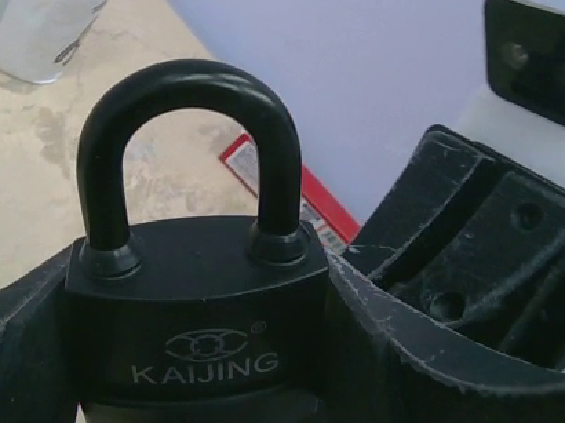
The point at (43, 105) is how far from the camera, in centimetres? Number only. 45.2
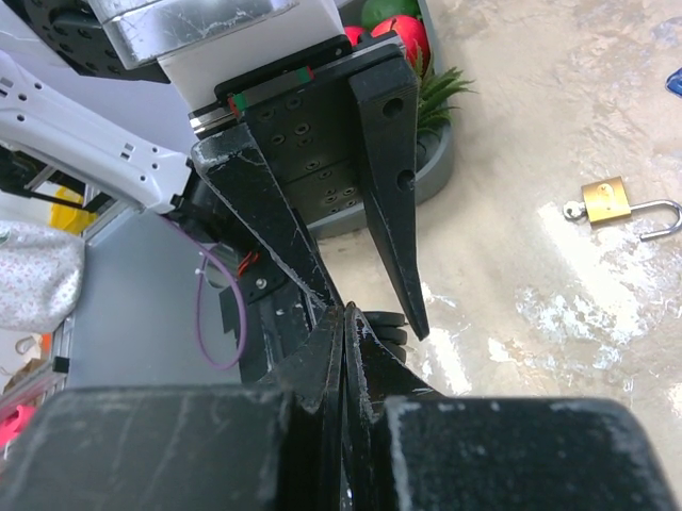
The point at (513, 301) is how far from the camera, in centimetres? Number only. 37.9
